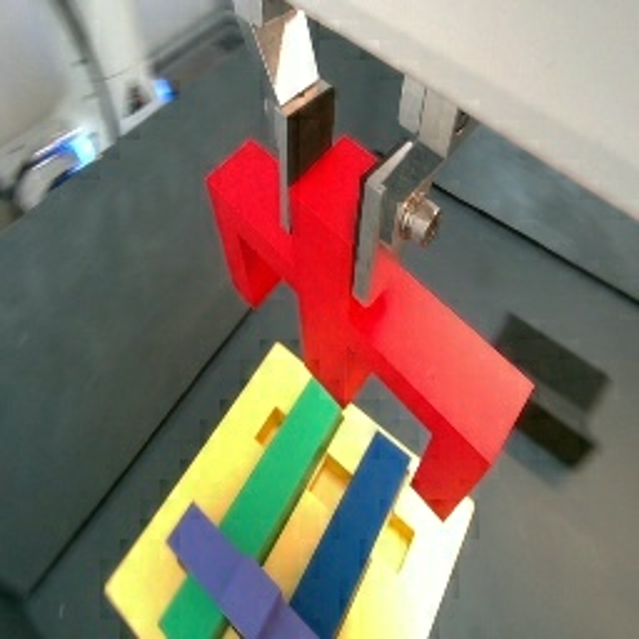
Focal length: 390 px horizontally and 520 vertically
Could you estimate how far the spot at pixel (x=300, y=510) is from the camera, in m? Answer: Maybe 0.351 meters.
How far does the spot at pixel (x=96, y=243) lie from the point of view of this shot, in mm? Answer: It's roughly 401 millimeters from the lens.
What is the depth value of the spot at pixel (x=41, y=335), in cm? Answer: 37.1 centimeters or so.
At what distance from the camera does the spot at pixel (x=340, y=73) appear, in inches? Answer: I'd say 24.5 inches.
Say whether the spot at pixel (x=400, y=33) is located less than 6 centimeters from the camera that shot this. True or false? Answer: false
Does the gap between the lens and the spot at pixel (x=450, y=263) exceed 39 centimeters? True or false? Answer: true
